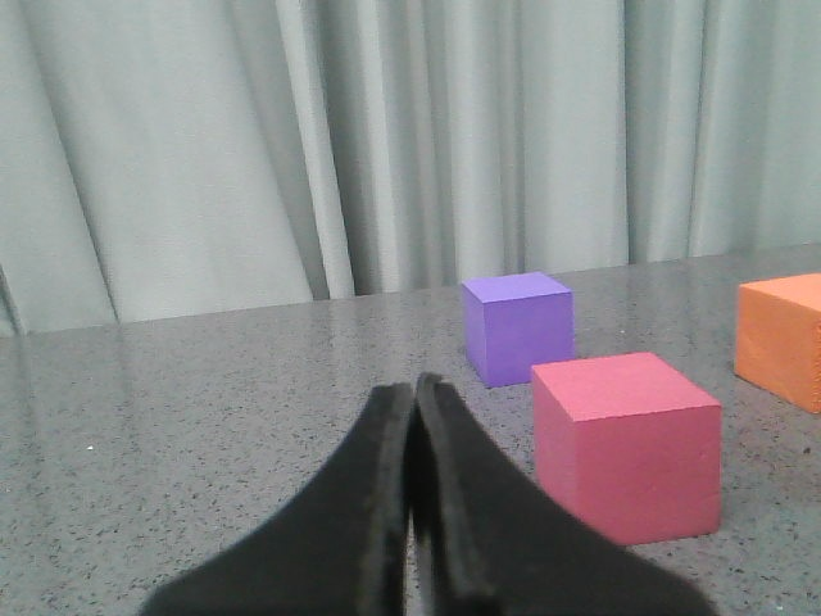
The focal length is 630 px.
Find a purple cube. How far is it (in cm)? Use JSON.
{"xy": [520, 313], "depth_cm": 41.0}
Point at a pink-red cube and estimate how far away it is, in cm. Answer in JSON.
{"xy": [625, 433], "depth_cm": 24.7}
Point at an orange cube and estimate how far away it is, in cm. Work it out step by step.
Position in the image: (779, 308)
Endpoints: (778, 279), (778, 394)
Apparent size = 394 - 279 = 115 px
True size: about 6.9 cm
Distance from the camera = focal length * true size / apparent size = 630 * 6.9 / 115 = 37.8 cm
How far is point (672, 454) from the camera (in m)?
0.251
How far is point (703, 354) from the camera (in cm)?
44.4
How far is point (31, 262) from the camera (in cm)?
62.3
